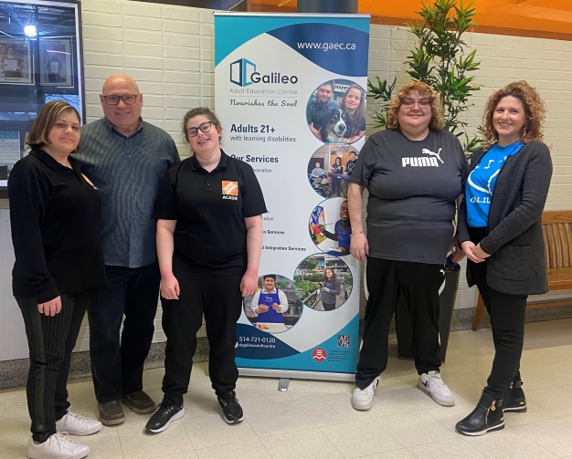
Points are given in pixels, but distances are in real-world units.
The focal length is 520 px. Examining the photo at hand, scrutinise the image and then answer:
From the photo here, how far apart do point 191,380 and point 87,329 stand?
2.25ft

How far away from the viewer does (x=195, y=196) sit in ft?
7.65

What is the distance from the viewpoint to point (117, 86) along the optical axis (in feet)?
7.78

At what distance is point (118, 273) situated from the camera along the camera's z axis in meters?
2.46

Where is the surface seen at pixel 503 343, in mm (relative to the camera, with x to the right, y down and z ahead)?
(1034, 542, 2466)

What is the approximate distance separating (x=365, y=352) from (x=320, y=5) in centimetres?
203

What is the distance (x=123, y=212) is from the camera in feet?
7.92

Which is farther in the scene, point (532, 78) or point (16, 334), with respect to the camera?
point (532, 78)

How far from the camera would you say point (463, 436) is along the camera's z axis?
8.12 feet

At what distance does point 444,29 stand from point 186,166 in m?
1.78

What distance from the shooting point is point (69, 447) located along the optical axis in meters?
2.23

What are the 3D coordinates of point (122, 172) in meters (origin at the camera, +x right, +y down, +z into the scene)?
(-0.76, -0.27, 2.41)

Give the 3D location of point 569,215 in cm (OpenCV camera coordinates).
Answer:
(221, -11, 405)

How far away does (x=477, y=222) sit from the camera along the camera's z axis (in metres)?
2.48

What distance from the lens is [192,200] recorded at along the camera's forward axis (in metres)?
2.33

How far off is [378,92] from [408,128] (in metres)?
0.59

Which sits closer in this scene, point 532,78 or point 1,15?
point 1,15

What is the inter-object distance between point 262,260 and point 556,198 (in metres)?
2.57

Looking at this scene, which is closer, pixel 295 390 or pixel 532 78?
pixel 295 390

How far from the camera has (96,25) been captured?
2.87 m

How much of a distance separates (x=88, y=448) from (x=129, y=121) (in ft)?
4.84
